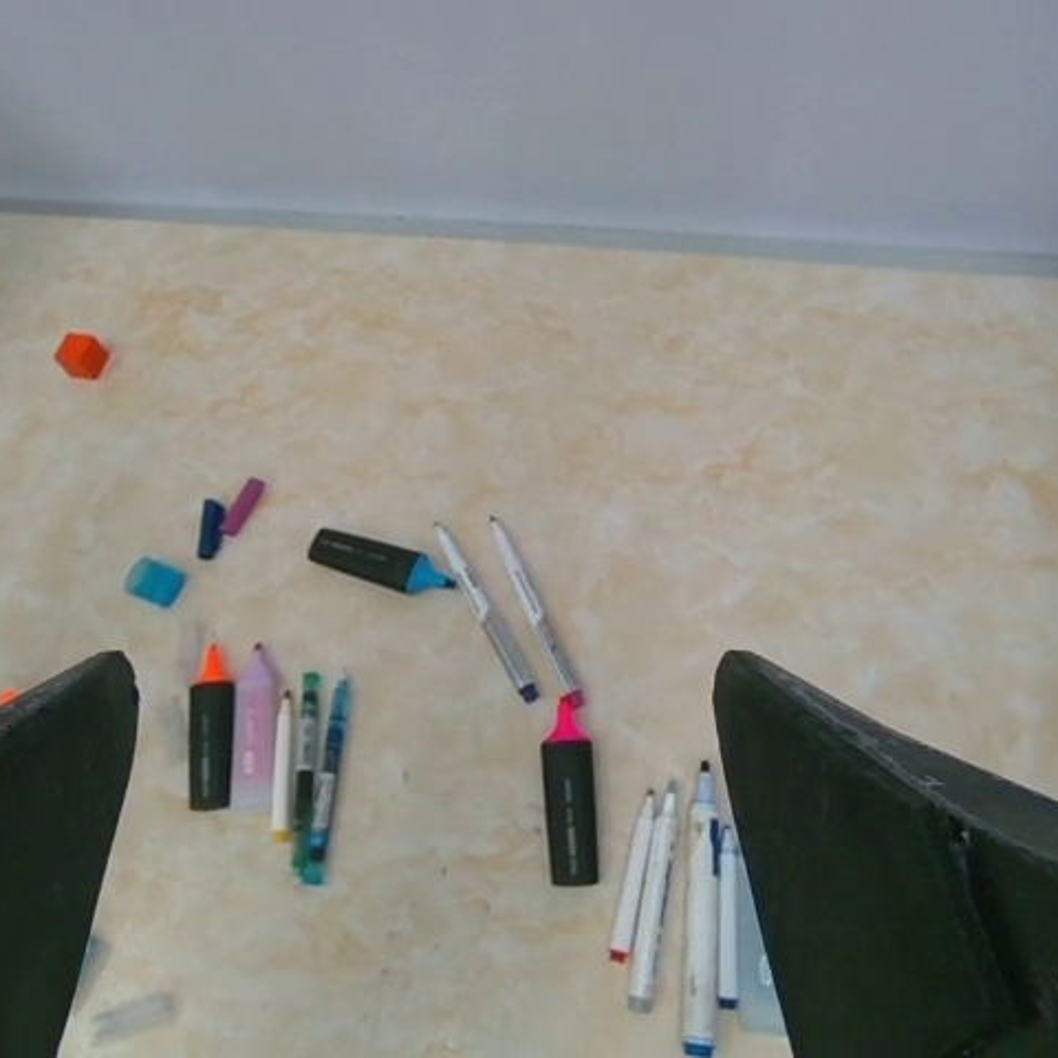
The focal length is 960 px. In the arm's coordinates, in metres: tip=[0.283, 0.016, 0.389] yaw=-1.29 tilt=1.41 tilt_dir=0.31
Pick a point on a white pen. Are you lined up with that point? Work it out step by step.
White pen: at (494, 627)
Going straight down, the gripper lands at: (580, 965)
Gap right in the image ≈ -0.037 m
Gap up in the image ≈ 0.185 m
Image right, in the arm's axes = (cos(yaw), sin(yaw)) = (cos(-1.29), sin(-1.29)) = (0.277, -0.961)
Image up, in the arm's axes = (-sin(yaw), cos(yaw)) = (0.961, 0.277)
Move = gap right × image right + gap up × image up = -0.037 × (0.277, -0.961) + 0.185 × (0.961, 0.277) = (0.168, 0.087) m
Goal = tip + move = (0.283, 0.016) + (0.168, 0.087) = (0.451, 0.103) m
Length of the move = √(0.168² + 0.087²) = 0.189 m
Lined up (within 0.02 m)? 0.189 ≥ 0.02, so no
